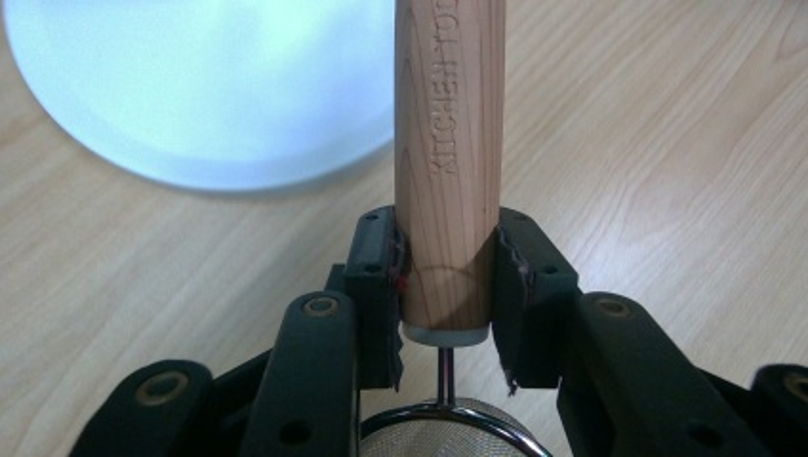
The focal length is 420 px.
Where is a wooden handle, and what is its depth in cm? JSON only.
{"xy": [448, 181], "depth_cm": 8.7}
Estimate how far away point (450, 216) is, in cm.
8.8
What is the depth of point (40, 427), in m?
0.157
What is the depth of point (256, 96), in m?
0.178
